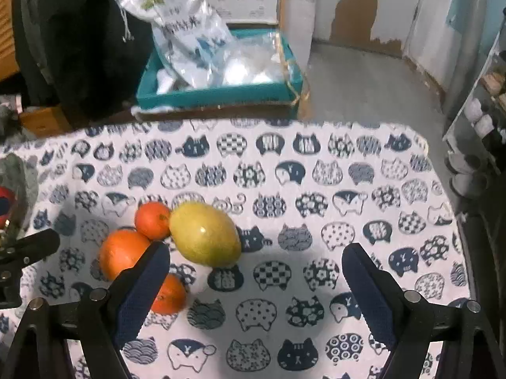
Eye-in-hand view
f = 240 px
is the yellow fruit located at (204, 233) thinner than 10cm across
Yes.
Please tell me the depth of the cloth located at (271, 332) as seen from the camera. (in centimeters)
Roughly 21.0cm.
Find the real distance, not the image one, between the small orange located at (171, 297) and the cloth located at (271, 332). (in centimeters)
Roughly 10.5cm.
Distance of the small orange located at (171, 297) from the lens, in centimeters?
Roughly 20.0cm.
